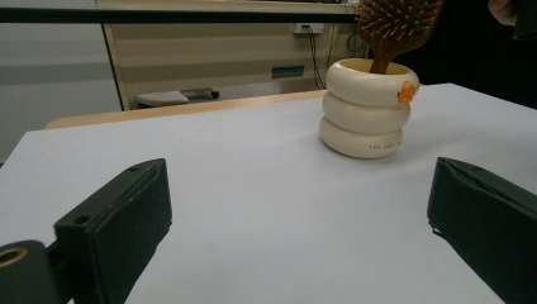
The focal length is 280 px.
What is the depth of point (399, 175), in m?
0.299
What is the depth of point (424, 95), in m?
0.545
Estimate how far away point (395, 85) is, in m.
0.276
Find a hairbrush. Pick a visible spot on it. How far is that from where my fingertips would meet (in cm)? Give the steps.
Where the fingertips would meet: at (292, 170), depth: about 11.4 cm
Hairbrush: at (398, 22), depth: about 28.8 cm
Ahead = object depth - fingertip depth = 28.8 - 11.4 = 17.4 cm
Right of the fingertips: about 12.7 cm
Down from the fingertips: about -14.5 cm
Straight-line distance = sqrt(ahead^2 + right^2 + down^2) = sqrt(17.4^2 + 12.7^2 + (-14.5)^2) = 26.0 cm
